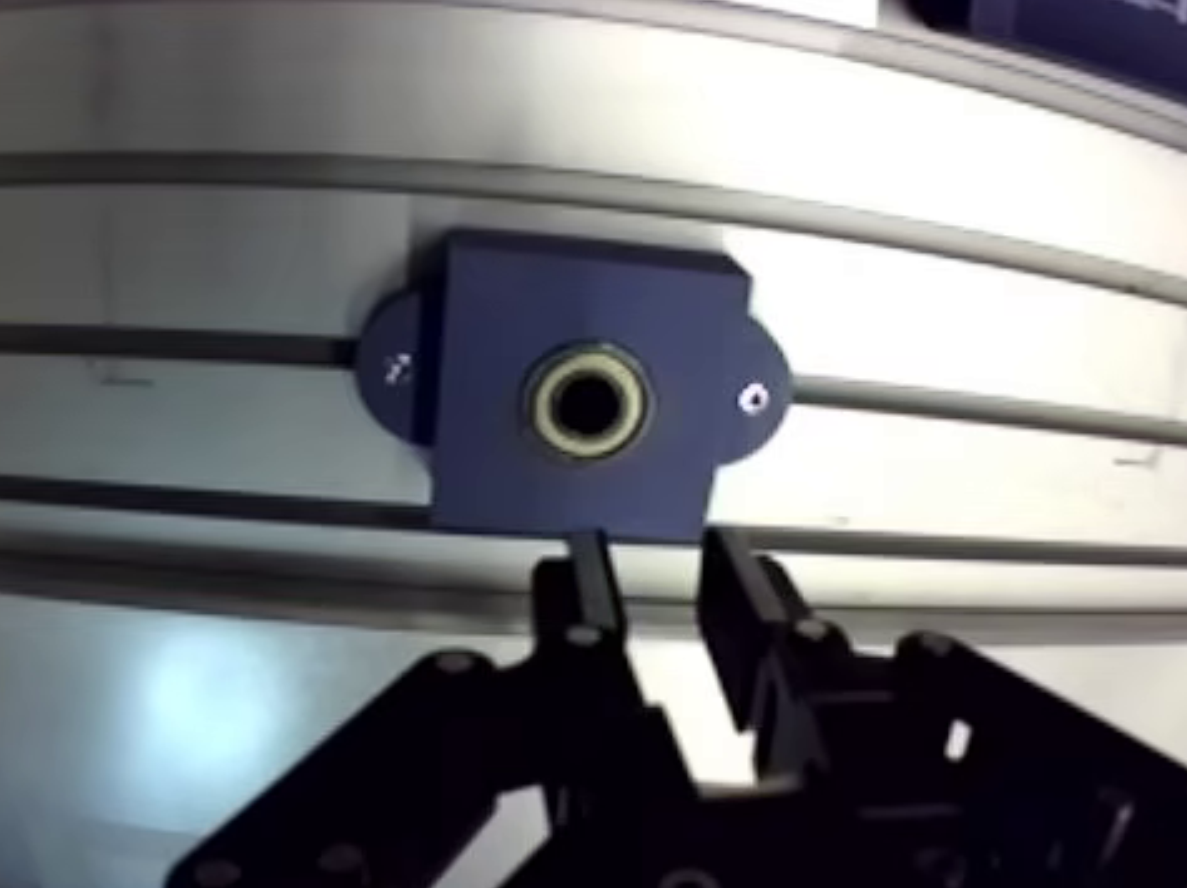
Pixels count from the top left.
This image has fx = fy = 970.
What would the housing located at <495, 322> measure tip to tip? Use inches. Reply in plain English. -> In real life, the housing located at <495, 322> is about 4.7 inches long.
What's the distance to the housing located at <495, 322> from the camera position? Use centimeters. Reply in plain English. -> The housing located at <495, 322> is at a depth of 23.2 centimeters.
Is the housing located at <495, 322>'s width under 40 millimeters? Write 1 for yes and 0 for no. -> 0
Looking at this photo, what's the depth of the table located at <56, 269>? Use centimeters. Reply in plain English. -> In camera coordinates, the table located at <56, 269> has a depth of 24.5 centimeters.
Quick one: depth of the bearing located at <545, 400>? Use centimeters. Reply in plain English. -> From the lens, the bearing located at <545, 400> is about 23.8 centimeters away.
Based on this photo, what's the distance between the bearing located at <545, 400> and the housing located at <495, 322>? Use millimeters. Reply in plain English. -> The actual distance between the bearing located at <545, 400> and the housing located at <495, 322> is close to 23 millimeters.
